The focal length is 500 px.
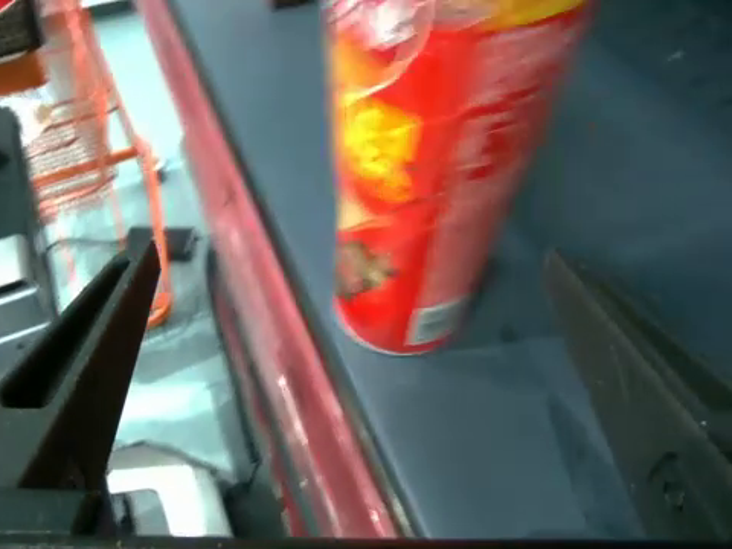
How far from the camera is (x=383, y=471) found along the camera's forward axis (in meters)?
0.222

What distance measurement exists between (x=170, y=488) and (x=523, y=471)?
2.793ft

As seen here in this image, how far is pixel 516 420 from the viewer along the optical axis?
237mm

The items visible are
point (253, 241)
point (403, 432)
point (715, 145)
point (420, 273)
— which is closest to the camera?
point (420, 273)

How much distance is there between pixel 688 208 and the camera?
1.024 feet

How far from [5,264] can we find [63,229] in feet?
4.102

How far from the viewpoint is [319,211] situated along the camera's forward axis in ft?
0.983

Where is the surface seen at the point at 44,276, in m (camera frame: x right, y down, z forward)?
(-0.275, 0.002, 0.400)

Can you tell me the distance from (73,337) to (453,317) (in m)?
0.174

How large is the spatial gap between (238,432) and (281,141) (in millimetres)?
955

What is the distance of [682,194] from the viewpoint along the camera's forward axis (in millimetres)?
318

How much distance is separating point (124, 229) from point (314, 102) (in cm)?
128.7

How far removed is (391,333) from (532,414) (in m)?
0.076

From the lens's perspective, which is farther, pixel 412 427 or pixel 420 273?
pixel 412 427

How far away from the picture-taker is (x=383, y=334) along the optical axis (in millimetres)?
237

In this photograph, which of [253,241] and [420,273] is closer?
[420,273]

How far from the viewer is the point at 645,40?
0.386m

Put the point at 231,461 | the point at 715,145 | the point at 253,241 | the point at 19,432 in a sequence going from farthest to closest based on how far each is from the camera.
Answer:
1. the point at 231,461
2. the point at 715,145
3. the point at 253,241
4. the point at 19,432

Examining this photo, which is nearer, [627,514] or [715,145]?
[627,514]

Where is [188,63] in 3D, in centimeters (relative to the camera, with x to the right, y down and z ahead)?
(-13.7, -16.3, 37.0)

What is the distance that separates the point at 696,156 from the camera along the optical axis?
0.332 metres

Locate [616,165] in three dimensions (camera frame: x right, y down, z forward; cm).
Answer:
(15.8, -6.9, 33.2)

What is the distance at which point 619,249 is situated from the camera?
11.67 inches
